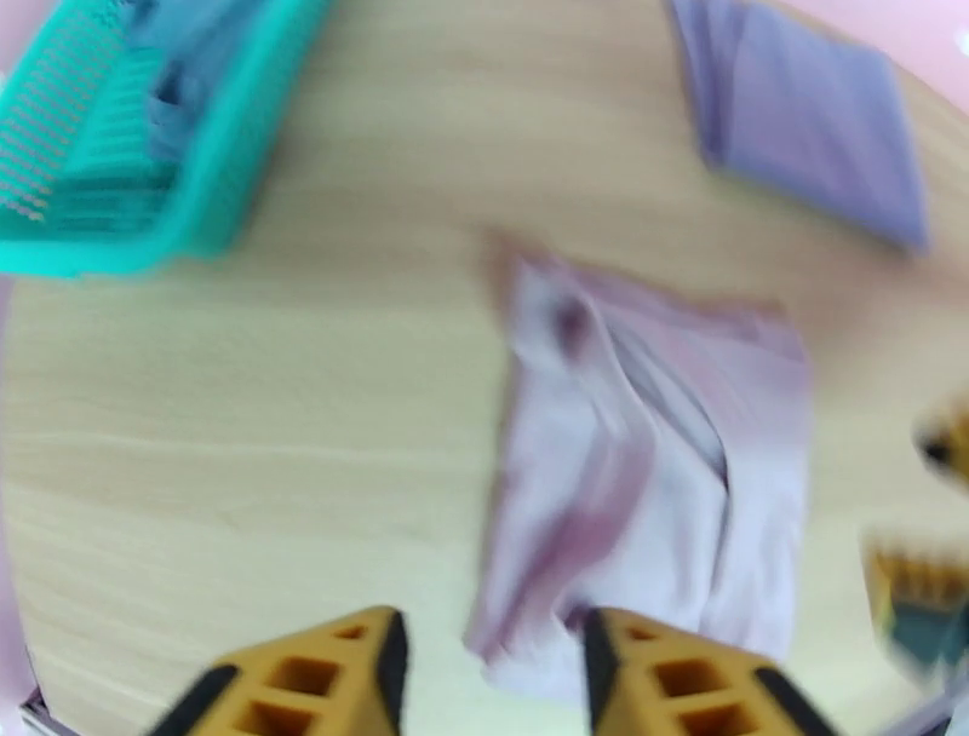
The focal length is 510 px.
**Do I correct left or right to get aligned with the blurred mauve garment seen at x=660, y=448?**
Right.

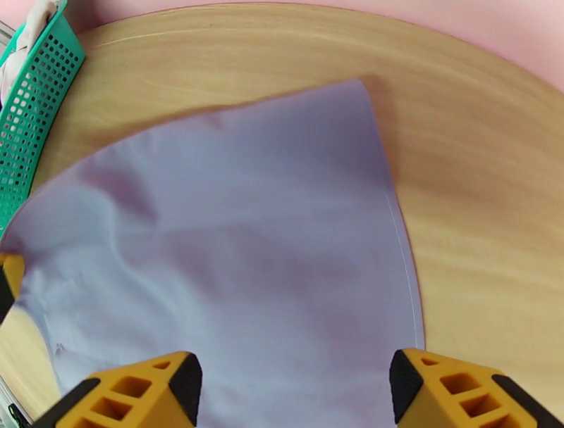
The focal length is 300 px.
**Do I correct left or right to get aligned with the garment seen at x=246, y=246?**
Left.

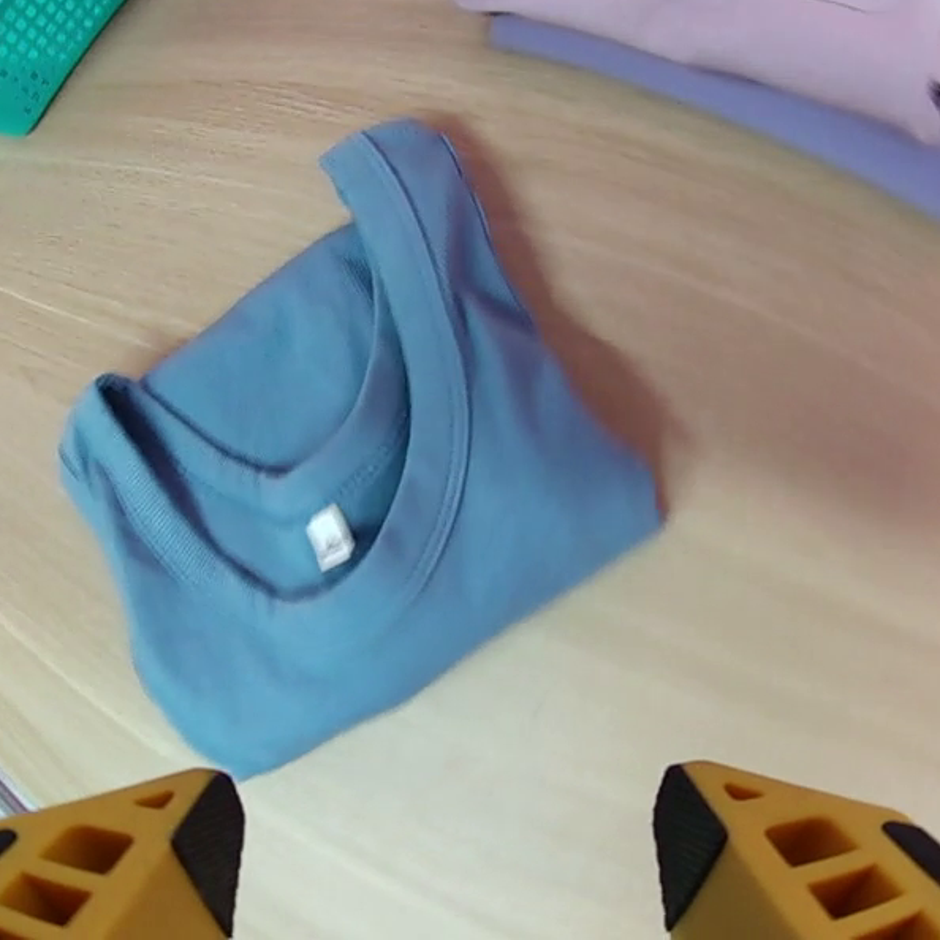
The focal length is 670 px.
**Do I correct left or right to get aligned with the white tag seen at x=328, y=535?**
Left.

